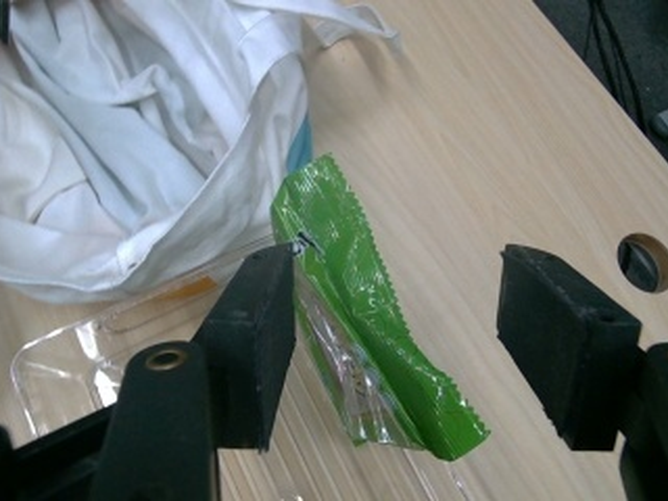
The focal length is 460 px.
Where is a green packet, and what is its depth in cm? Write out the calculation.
Position in the image: (399, 403)
Edges: (281, 189), (426, 447)
Apparent size = √((426 − 281)² + (447 − 189)²) = 296 px
Physical size ≈ 10.7 cm
Distance = focal length × physical size ÷ apparent size = 460 × 10.7 ÷ 296 = 16.6 cm
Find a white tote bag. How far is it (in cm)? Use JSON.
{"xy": [113, 134], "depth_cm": 29.9}
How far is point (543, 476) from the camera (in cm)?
28.8
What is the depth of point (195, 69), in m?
0.296
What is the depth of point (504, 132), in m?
0.376
